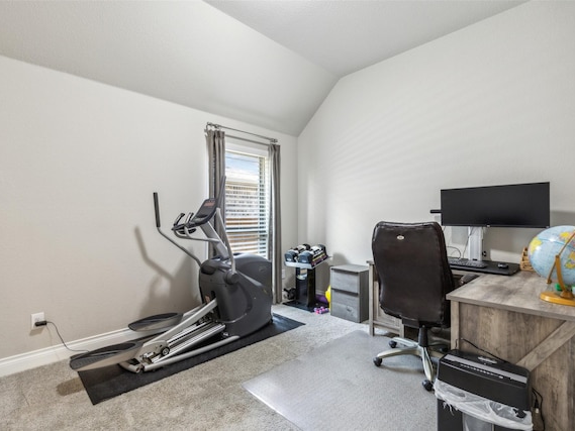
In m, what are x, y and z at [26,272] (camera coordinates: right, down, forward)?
(-2.06, 0.45, 2.31)

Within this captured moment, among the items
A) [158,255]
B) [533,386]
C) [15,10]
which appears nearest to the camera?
[533,386]

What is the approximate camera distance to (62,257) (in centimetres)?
247

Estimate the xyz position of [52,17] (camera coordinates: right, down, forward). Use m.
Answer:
(-1.74, -1.46, 2.16)

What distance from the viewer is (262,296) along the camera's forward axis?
3054 millimetres

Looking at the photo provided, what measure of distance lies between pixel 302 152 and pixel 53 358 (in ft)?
11.9

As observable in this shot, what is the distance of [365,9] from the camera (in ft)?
8.61

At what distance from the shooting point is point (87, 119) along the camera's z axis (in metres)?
2.58

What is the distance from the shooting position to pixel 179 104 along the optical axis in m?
3.17

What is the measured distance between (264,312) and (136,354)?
123 centimetres

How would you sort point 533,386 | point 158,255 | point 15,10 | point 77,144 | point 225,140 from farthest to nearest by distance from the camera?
point 225,140 > point 158,255 > point 77,144 > point 15,10 > point 533,386

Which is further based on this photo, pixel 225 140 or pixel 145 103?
pixel 225 140

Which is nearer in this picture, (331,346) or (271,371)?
(271,371)

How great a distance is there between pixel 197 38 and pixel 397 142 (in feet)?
7.60

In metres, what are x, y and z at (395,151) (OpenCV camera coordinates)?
(1.22, -0.72, 3.38)

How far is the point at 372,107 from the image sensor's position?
358cm

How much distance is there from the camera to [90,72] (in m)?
2.55

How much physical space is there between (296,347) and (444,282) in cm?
139

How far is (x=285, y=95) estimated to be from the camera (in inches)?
147

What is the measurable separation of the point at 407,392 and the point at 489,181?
2003 mm

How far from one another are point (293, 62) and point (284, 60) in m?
0.13

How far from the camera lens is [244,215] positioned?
151 inches
